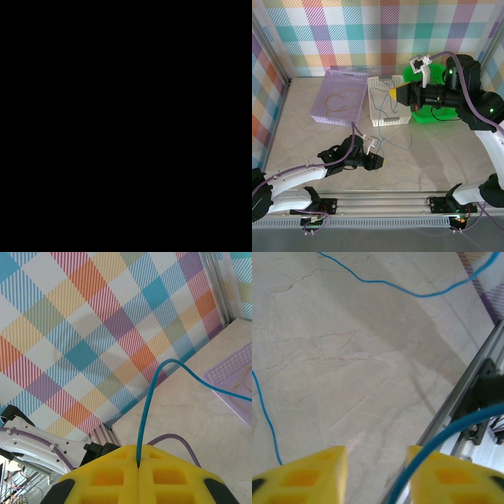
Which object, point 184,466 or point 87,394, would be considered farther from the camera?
point 87,394

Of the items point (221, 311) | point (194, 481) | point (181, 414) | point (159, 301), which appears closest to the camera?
point (194, 481)

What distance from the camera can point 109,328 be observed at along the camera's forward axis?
0.733m

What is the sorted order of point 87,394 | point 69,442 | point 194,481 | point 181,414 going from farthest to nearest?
point 87,394, point 181,414, point 69,442, point 194,481

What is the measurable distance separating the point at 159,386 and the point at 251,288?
490 millimetres

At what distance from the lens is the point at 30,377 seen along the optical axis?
0.702m

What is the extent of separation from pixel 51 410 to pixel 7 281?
0.439m

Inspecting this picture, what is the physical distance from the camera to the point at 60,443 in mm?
399

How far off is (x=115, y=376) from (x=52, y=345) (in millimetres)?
261

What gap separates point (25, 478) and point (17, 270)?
0.840 meters

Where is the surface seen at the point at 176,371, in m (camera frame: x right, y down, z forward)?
(0.210, -0.025, 0.856)

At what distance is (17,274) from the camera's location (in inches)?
22.52

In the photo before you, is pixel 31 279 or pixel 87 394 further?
pixel 87 394

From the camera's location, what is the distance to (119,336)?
2.492 ft

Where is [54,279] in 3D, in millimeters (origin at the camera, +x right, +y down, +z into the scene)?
(-210, -287, 608)

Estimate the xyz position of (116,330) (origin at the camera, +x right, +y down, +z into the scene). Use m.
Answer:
(-0.032, -0.171, 0.746)

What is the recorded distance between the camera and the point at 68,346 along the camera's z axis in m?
0.705

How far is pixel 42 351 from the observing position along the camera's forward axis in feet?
2.235

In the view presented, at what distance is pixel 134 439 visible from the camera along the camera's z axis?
0.745m

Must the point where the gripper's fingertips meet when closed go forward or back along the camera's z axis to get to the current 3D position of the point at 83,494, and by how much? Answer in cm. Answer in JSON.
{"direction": "back", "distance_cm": 3.4}

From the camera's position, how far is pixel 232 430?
568mm

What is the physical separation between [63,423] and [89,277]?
54.0 centimetres

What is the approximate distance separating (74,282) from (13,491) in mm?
911

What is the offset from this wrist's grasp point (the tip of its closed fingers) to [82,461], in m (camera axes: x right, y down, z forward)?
(-0.085, 0.116, 0.284)

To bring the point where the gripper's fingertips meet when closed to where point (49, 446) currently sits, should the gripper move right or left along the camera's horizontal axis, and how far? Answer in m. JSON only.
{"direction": "left", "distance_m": 0.150}

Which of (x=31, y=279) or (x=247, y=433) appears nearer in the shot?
(x=247, y=433)

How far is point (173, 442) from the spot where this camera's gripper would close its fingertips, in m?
0.600
